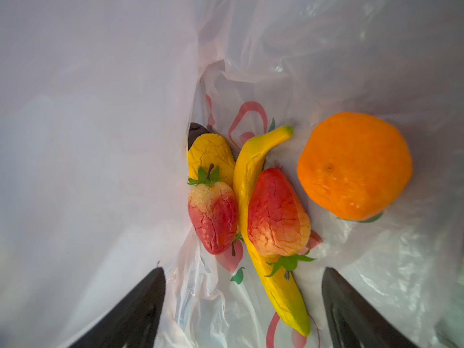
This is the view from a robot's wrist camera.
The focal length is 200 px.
[request] Along the tool's pointing axis, how far past the tip is the pear located at [209, 153]?
[reply] About 15.0 centimeters.
[request] Shift the hand to face the tangerine located at [353, 166]: how much over and up or down?
[reply] Needs 5.6 centimeters right and 4.5 centimeters up to point at the tangerine located at [353, 166].
[request] The distance from the gripper fingertips to the banana located at [283, 295] is what?
[reply] Close to 11.2 centimeters.
[request] What side-to-side motion aligns the claw with the pear located at [209, 153]?
[reply] 3.9 centimeters left to line up with the pear located at [209, 153].
[request] What is the projected distance from the fingertips to the tangerine located at [353, 166] along the approach direction?
[reply] That'd be 2.8 centimeters.
